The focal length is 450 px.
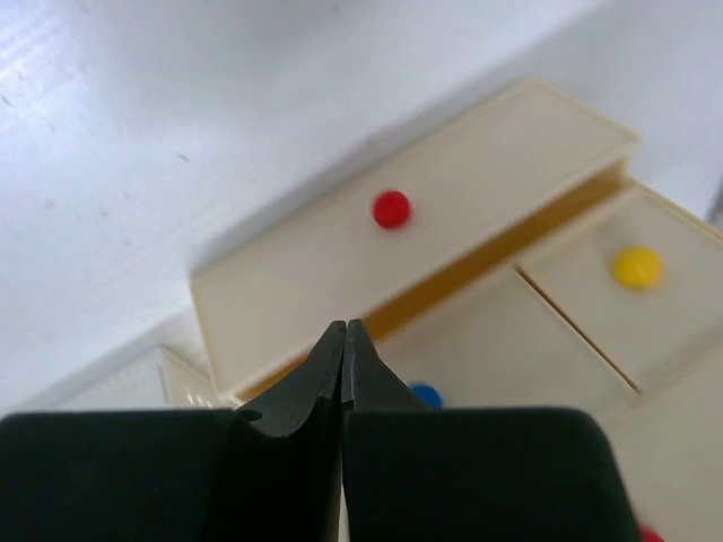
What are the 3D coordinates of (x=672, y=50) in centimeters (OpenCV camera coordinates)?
(20.1, -14.6, 28.8)

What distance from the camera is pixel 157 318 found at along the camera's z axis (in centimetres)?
25.1

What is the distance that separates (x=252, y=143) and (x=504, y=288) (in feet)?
0.447

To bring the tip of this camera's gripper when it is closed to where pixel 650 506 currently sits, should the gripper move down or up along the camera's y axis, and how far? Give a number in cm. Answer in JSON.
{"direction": "down", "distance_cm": 6.0}

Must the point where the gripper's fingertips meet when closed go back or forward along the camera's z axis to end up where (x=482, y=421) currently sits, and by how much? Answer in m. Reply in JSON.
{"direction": "back", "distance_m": 0.116}

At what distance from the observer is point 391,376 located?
9.7cm

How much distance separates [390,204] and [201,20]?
0.106 meters

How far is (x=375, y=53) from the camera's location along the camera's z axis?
20.2 centimetres

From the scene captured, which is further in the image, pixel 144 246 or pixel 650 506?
pixel 144 246

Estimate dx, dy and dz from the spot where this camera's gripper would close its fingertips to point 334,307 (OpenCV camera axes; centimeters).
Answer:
(-0.8, -0.4, 5.0)

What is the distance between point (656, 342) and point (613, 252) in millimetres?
46

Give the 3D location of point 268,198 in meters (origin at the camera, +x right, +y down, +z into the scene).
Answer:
(-0.049, -0.039, 0.229)

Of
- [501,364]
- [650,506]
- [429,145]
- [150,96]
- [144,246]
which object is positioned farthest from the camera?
[429,145]

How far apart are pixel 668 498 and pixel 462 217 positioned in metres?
0.131

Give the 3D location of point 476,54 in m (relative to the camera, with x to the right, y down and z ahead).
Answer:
(0.057, -0.111, 0.225)

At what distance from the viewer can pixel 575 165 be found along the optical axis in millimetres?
206

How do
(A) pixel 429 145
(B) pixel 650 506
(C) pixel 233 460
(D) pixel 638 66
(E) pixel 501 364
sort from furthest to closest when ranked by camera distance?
(D) pixel 638 66 → (A) pixel 429 145 → (E) pixel 501 364 → (B) pixel 650 506 → (C) pixel 233 460

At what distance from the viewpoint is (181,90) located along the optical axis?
0.177m

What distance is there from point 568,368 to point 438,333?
5.7 centimetres

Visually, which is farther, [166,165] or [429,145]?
[429,145]

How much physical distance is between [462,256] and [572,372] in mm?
67

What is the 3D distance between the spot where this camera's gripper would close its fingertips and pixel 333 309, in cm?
5.0

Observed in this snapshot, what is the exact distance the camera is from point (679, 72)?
1.004 feet

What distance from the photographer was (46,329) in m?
0.224

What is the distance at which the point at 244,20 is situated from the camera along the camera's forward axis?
17.0 centimetres

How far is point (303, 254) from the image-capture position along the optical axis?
223 millimetres

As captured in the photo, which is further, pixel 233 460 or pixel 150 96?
pixel 150 96
